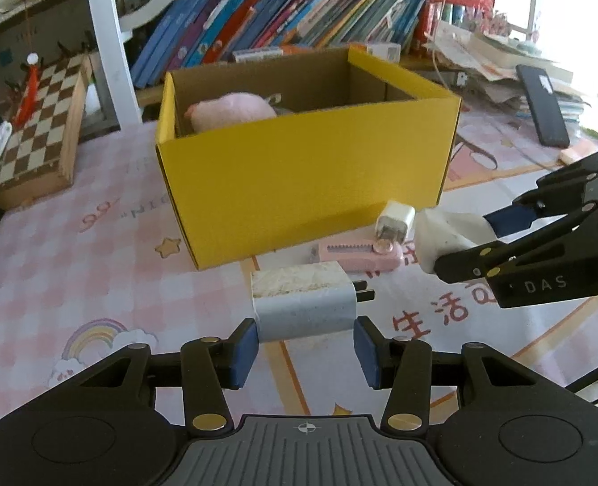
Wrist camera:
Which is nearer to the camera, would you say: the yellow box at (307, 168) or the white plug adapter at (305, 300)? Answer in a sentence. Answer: It looks like the white plug adapter is nearer.
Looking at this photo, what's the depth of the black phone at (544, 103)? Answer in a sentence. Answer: The camera is 17.0 inches from the black phone at (544, 103).
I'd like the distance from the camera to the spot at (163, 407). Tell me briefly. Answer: About 7.3 inches.
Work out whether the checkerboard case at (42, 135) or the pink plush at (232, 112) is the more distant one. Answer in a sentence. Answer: The checkerboard case is farther.
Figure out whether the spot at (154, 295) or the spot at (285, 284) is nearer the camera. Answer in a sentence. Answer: The spot at (285, 284) sits closer.
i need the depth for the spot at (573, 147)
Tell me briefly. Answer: Close to 16.5 inches.
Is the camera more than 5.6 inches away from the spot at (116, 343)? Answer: yep
